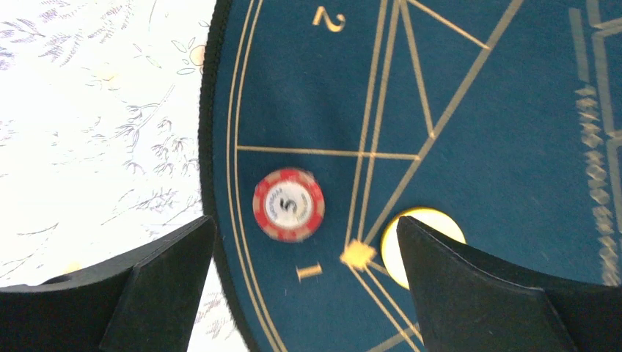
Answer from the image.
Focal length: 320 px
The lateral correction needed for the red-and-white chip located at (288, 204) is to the left.
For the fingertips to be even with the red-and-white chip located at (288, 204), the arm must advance 2.2cm.
